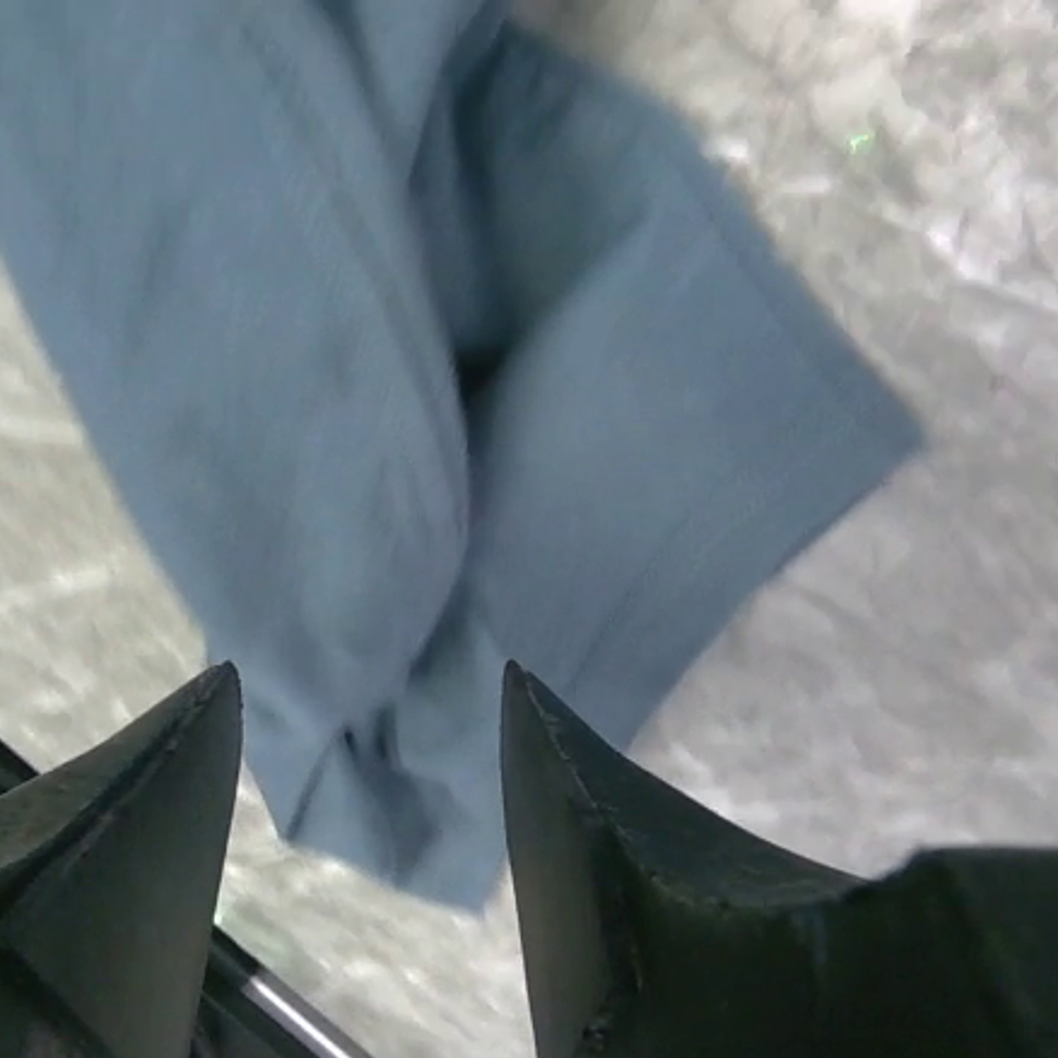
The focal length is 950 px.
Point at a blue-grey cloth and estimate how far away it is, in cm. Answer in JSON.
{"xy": [271, 215], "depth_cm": 14.0}
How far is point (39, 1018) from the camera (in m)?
0.070
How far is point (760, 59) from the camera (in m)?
0.155
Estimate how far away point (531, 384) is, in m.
0.181
